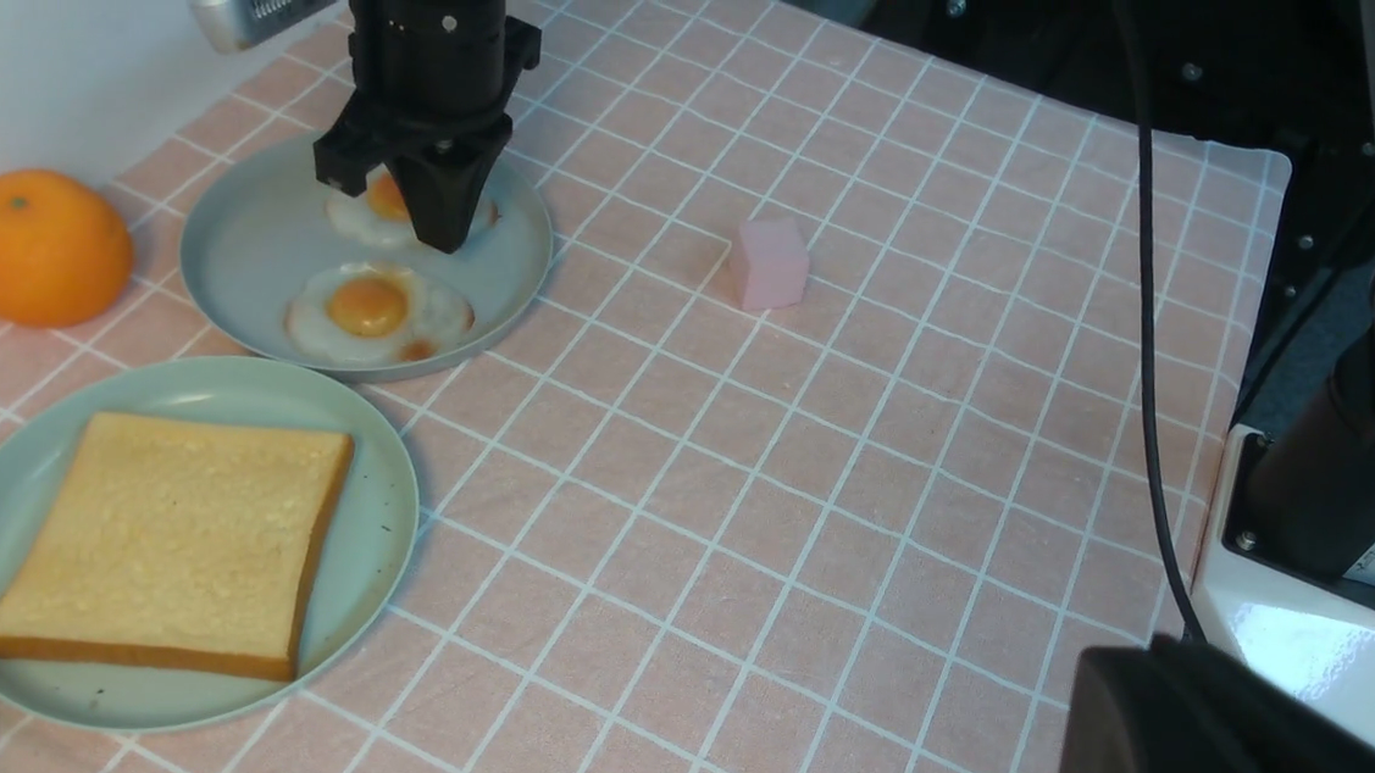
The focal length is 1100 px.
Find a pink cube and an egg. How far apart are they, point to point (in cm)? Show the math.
Pink cube: pixel (768, 257), depth ≈ 61.4 cm
Egg: pixel (372, 315), depth ≈ 58.7 cm
Gap across the image ≈ 21.5 cm
Depth gap = 61.4 - 58.7 = 2.7 cm
Total distance = sqrt(gap across the image^2 + depth gap^2) = sqrt(21.5^2 + 2.7^2) = 21.7 cm
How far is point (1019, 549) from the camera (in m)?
0.559
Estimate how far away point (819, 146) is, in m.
0.751
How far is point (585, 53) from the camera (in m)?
0.786
